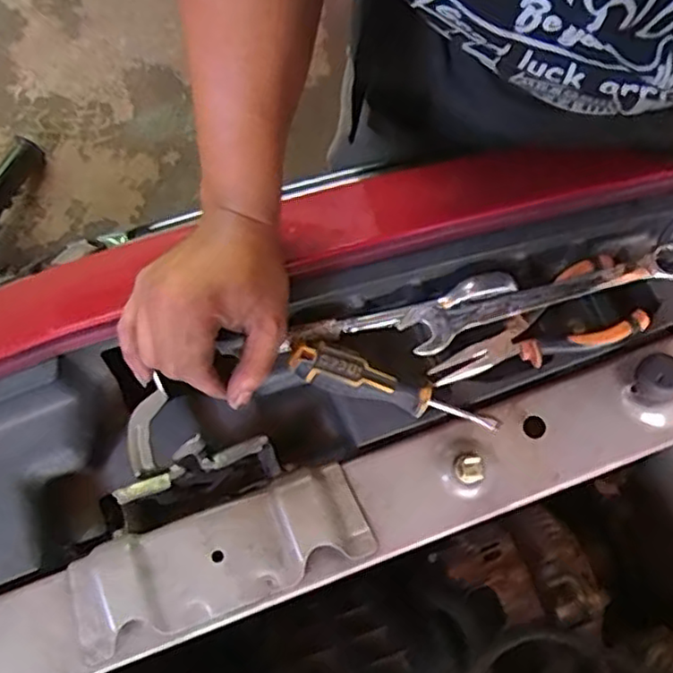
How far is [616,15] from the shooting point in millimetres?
288

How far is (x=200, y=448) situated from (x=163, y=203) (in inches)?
36.68

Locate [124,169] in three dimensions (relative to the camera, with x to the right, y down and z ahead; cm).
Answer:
(-41.9, -33.0, 131.8)

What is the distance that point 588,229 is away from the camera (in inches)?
19.06

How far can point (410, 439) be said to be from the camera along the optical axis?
18.12 inches

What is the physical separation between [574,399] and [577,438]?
0.027 meters

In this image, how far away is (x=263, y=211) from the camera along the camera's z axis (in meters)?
0.423

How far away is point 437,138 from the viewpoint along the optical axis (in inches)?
23.31

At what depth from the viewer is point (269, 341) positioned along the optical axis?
0.426 metres

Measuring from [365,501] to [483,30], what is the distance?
296 mm

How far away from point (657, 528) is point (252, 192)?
1.624ft

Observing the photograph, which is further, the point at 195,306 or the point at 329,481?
the point at 329,481

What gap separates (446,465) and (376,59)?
1.043 feet

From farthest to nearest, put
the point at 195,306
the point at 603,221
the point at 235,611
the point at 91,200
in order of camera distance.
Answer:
1. the point at 91,200
2. the point at 603,221
3. the point at 235,611
4. the point at 195,306

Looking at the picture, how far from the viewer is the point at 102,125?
134.7 centimetres

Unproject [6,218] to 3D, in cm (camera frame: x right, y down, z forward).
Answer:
(-60.6, -21.6, 122.4)

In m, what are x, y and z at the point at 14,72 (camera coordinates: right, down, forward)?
(-0.656, -0.537, 1.358)

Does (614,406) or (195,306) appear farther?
(614,406)

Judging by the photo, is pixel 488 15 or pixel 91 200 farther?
pixel 91 200

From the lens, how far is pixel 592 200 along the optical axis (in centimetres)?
48.1

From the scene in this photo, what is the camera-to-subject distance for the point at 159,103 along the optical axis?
53.42 inches

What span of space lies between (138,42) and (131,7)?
0.271 feet

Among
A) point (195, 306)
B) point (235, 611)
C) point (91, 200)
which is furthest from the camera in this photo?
point (91, 200)
